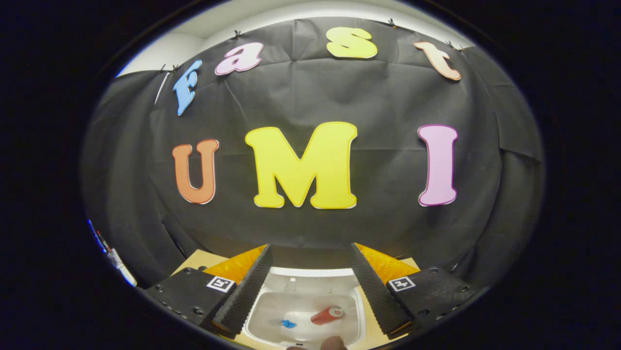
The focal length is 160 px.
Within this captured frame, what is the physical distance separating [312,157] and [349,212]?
0.226m

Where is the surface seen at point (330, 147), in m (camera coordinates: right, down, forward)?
(0.053, -0.111, 0.442)

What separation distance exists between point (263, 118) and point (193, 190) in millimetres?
445

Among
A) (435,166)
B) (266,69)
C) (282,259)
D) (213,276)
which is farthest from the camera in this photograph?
(282,259)

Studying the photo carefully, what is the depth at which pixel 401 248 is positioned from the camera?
497 millimetres

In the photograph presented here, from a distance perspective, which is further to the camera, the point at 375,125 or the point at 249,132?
the point at 249,132

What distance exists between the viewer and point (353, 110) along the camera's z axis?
1.361ft

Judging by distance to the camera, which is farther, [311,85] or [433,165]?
[311,85]

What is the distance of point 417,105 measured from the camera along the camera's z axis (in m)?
0.361

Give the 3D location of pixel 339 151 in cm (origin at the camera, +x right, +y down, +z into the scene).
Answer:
(8.0, -9.6, 44.1)

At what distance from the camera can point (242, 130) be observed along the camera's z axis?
1.523 feet

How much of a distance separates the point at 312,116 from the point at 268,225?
436mm

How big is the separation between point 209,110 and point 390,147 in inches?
26.94

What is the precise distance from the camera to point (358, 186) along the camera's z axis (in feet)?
1.493

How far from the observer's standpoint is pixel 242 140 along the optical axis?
47.1cm

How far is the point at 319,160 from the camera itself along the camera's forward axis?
1.487 feet

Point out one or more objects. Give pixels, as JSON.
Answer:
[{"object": "bin", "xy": [361, 311]}, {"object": "red pop can", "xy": [326, 316]}]

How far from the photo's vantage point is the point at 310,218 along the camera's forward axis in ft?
1.627
